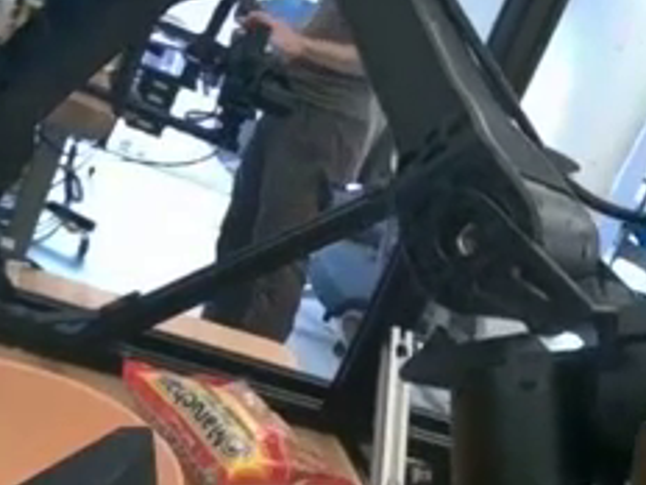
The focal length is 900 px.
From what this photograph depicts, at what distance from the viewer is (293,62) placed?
195.1 centimetres

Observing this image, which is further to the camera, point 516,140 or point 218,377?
point 218,377

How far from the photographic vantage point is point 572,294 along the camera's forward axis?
32.1 centimetres

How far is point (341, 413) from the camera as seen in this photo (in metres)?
0.749

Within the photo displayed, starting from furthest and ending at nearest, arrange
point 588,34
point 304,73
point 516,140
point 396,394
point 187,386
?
1. point 588,34
2. point 304,73
3. point 396,394
4. point 187,386
5. point 516,140

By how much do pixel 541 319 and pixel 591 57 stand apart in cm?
394.1

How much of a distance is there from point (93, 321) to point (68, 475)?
2.014ft

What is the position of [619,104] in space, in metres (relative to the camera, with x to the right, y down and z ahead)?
(1.316, -0.605, 4.039)

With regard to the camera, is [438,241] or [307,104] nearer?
[438,241]

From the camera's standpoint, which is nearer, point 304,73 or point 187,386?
point 187,386

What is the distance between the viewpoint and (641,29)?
3.967 m

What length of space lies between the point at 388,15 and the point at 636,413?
19.1 centimetres

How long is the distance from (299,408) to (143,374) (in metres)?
0.167

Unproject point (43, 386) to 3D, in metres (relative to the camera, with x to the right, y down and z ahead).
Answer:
(-0.145, 0.075, 0.463)

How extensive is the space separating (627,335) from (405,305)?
1.337 feet

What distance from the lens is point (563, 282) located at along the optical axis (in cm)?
32.2

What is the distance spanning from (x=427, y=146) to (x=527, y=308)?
0.255 feet

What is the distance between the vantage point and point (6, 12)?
2.016 metres

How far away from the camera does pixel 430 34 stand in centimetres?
37.5

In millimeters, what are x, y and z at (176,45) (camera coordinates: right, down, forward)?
(-417, -556, 2625)

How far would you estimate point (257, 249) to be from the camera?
682mm

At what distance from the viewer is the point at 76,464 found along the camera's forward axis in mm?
91

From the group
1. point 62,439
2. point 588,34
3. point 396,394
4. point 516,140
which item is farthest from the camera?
point 588,34
